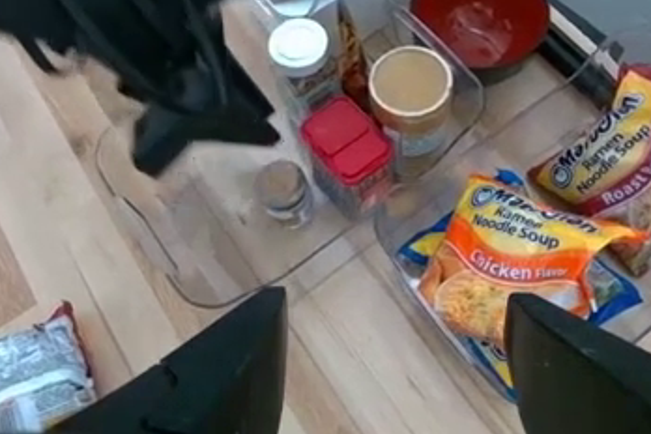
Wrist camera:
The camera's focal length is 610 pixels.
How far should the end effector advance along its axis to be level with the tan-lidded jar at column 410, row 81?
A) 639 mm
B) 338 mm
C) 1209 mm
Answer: B
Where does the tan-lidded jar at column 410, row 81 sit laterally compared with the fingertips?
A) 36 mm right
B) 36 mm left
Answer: A
